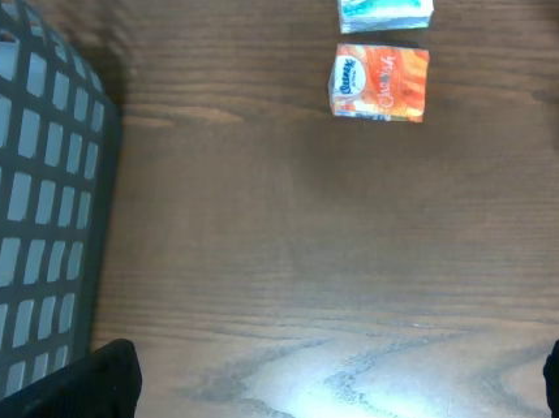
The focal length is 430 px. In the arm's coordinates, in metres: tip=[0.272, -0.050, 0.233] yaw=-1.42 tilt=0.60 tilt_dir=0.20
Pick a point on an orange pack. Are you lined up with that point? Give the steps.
Orange pack: pixel (379, 72)
Spot straight below the gripper: (344, 300)
Gap right in the picture ≈ 0.026 m
Gap up in the picture ≈ 0.176 m
Picture right, in the arm's axes = (cos(yaw), sin(yaw)) = (cos(-1.42), sin(-1.42)) = (0.150, -0.989)
Picture up, in the arm's axes = (-sin(yaw), cos(yaw)) = (0.989, 0.150)
Move = gap right * picture right + gap up * picture up = 0.026 * (0.150, -0.989) + 0.176 * (0.989, 0.150) = (0.178, 0.001) m
Target = tip + move = (0.272, -0.050) + (0.178, 0.001) = (0.450, -0.049) m
Distance to move = sqrt(0.178^2 + 0.001^2) = 0.178 m
Lined up (within 0.02 m)? 0.178 >= 0.02, so no
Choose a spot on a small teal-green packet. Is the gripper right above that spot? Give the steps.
Small teal-green packet: pixel (382, 4)
Spot straight below the gripper: (344, 300)
Gap right in the picture ≈ 0.028 m
Gap up in the picture ≈ 0.232 m
Picture right, in the arm's axes = (cos(yaw), sin(yaw)) = (cos(-1.42), sin(-1.42)) = (0.150, -0.989)
Picture up, in the arm's axes = (-sin(yaw), cos(yaw)) = (0.989, 0.150)
Move = gap right * picture right + gap up * picture up = 0.028 * (0.150, -0.989) + 0.232 * (0.989, 0.150) = (0.234, 0.007) m
Target = tip + move = (0.272, -0.050) + (0.234, 0.007) = (0.506, -0.043) m
Distance to move = sqrt(0.234^2 + 0.007^2) = 0.234 m
Lined up (within 0.02 m)? 0.234 >= 0.02, so no
